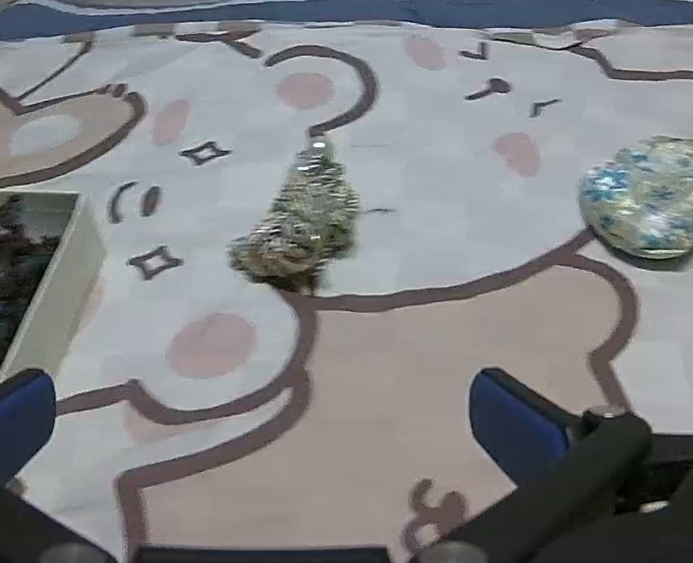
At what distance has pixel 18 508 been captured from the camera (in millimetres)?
62

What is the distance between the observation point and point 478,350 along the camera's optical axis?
0.337 metres

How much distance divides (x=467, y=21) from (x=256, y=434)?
40.7 cm

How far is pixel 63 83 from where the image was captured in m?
0.518

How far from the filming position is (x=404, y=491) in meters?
0.290

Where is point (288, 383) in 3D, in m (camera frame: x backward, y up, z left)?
(-0.330, -0.052, 0.029)

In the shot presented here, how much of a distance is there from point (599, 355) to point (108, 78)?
44.1 centimetres

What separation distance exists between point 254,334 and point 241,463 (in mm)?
77

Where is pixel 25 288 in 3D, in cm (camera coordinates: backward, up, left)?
(-31.9, -0.7, 17.1)

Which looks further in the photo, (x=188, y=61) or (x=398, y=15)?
(x=398, y=15)

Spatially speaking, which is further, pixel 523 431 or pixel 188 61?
pixel 188 61

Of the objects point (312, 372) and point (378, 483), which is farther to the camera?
point (312, 372)

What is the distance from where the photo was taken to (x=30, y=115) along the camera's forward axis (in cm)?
50.2

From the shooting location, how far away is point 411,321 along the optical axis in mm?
352

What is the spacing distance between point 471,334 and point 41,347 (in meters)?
0.231

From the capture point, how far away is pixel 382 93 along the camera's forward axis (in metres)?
0.473

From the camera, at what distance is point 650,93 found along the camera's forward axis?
1.477 ft

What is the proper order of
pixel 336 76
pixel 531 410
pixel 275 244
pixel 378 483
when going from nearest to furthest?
pixel 531 410 < pixel 378 483 < pixel 275 244 < pixel 336 76

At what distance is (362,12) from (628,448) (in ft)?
1.770

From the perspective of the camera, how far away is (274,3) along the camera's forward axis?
22.52 inches

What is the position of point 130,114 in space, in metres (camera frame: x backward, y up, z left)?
(-0.480, 0.131, 0.170)

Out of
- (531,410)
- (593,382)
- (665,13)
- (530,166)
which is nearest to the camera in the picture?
(531,410)

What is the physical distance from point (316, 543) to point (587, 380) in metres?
0.157
